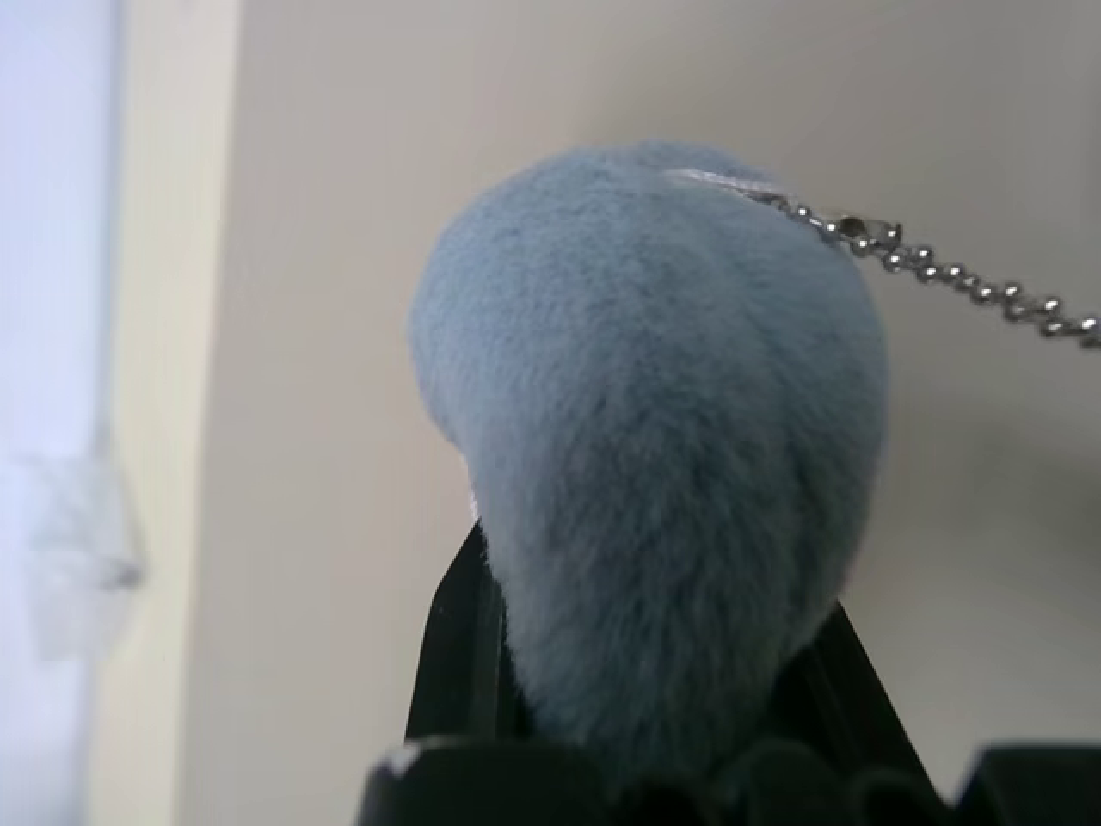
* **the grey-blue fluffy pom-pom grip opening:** 42 millimetres
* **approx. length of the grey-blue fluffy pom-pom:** 60 millimetres
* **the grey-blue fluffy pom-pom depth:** 56 millimetres
